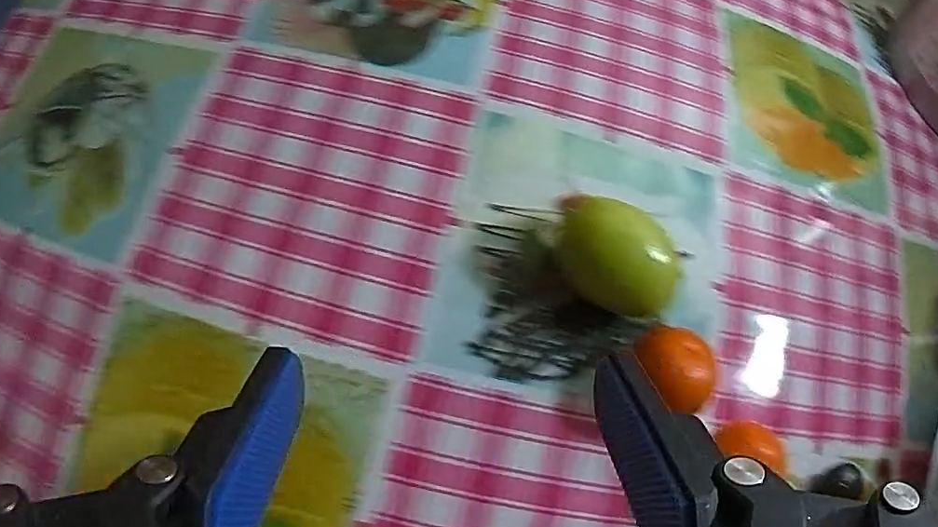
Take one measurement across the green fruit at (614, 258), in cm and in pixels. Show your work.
Real span ≈ 3.9 cm
Edge pixels: (594, 304), (637, 208)
Span in pixels = sqrt((637 - 594)^2 + (304 - 208)^2) = 105 px
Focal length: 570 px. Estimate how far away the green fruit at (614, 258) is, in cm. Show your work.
Distance = focal length * real span / span in pixels = 570 * 3.9 / 105 = 21.2 cm
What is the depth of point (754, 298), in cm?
22.8
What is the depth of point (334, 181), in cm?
23.6
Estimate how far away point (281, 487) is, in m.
0.18
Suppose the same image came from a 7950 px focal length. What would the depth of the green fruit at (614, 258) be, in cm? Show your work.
Distance = focal length * real span / span in pixels = 7950 * 3.9 / 105 = 295.3 cm
